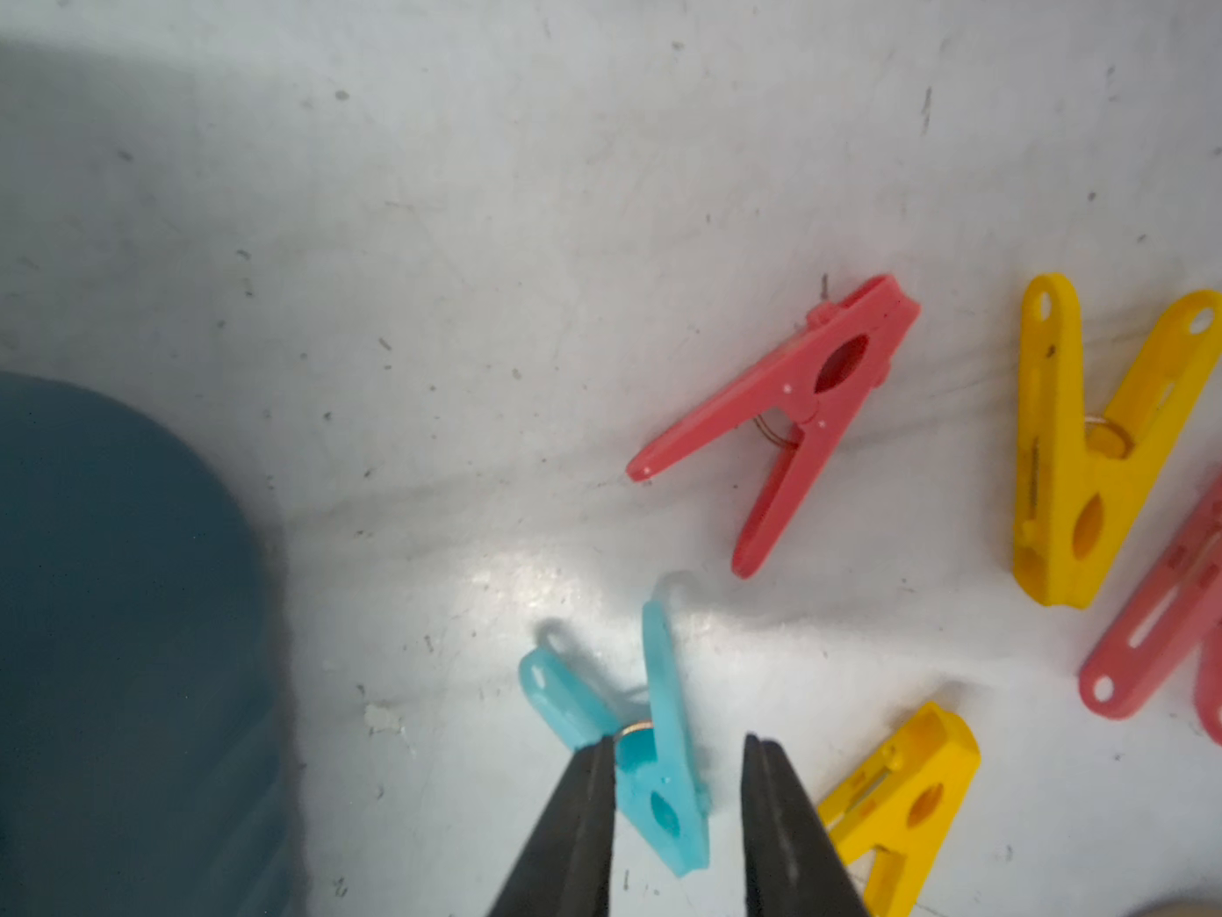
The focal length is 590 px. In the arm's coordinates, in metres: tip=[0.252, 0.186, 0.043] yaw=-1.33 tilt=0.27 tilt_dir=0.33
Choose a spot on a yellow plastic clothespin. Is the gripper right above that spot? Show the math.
Yellow plastic clothespin: pixel (890, 810)
Spot straight below the gripper: (689, 669)
Gap right in the image ≈ 0.042 m
Gap up in the image ≈ -0.023 m
Image right, in the arm's axes = (cos(yaw), sin(yaw)) = (cos(-1.33), sin(-1.33)) = (0.238, -0.971)
Image up, in the arm's axes = (-sin(yaw), cos(yaw)) = (0.971, 0.238)
Move = gap right × image right + gap up × image up = 0.042 × (0.238, -0.971) + (-0.023) × (0.971, 0.238) = (-0.012, -0.046) m
Goal = tip + move = (0.252, 0.186) + (-0.012, -0.046) = (0.240, 0.140) m
Distance to move = √((-0.012)² + (-0.046)²) = 0.048 m
Lined up (within 0.02 m)? 0.048 ≥ 0.02, so no
